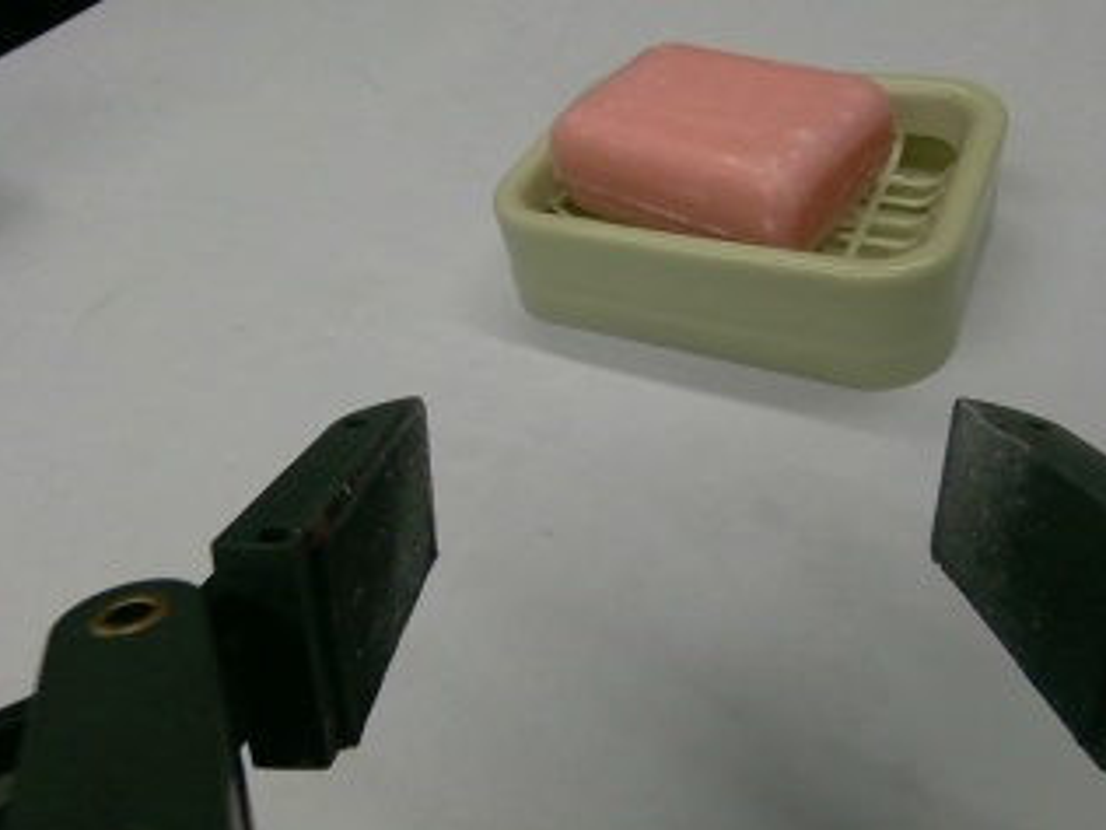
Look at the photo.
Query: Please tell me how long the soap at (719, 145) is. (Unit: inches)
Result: That's around 3.3 in.
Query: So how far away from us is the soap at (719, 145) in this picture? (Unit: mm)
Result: Maybe 179 mm.
